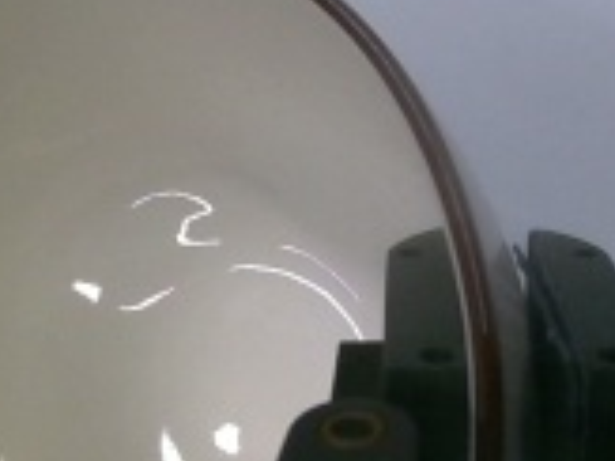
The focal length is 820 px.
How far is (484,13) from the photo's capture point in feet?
0.89

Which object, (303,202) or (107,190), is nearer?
(303,202)

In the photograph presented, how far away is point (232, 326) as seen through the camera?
0.14 metres

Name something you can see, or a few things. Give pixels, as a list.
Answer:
- bowl (50,364)

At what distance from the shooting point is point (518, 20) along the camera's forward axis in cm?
26.4

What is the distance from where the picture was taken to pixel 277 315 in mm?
133

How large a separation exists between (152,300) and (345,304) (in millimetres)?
37

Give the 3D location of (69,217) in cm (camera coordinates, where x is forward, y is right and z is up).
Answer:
(15.1, -4.1, 0.2)

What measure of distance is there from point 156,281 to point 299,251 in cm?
3.0

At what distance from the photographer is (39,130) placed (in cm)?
14.6

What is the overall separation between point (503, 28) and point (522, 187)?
0.200 feet

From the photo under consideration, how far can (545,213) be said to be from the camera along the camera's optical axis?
0.23 metres

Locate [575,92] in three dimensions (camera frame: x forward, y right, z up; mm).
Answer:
(243, 82, 42)

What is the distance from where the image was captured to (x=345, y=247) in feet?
0.40

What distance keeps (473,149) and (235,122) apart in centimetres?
14.5

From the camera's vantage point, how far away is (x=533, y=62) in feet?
0.83
